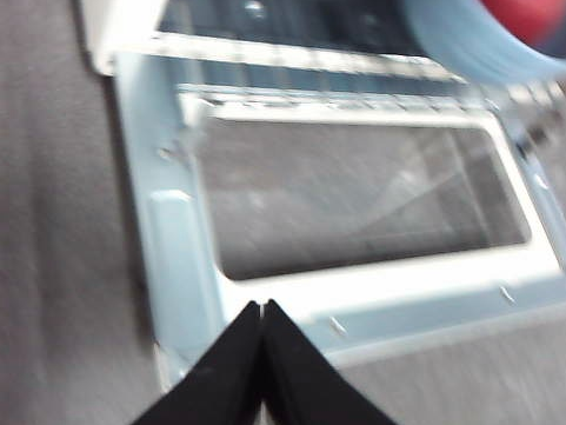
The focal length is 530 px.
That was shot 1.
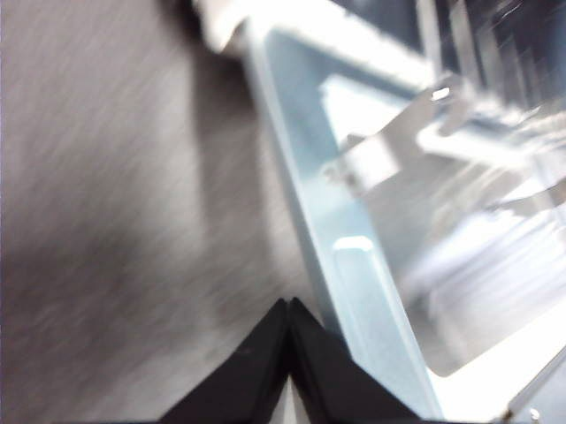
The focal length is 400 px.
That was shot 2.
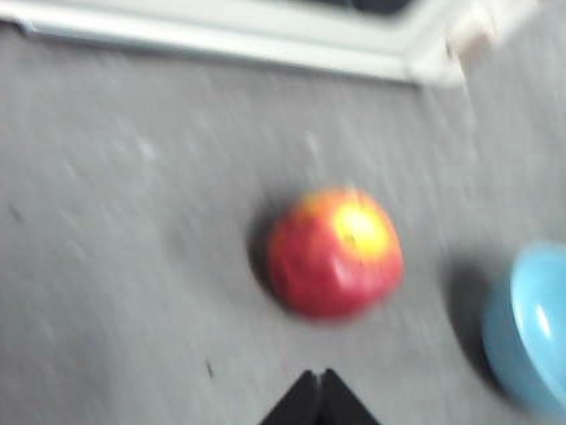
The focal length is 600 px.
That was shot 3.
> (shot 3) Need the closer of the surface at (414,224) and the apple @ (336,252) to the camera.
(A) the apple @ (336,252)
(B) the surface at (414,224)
A
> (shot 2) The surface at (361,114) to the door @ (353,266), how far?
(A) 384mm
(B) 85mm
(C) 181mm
B
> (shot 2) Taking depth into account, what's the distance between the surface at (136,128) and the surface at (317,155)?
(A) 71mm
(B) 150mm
A
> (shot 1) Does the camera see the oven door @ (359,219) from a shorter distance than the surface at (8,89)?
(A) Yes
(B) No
B
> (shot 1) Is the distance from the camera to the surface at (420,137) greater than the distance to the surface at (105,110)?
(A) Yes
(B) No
A
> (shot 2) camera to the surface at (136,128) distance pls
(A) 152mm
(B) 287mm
A
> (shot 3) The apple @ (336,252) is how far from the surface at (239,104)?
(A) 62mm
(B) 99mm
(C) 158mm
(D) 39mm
C
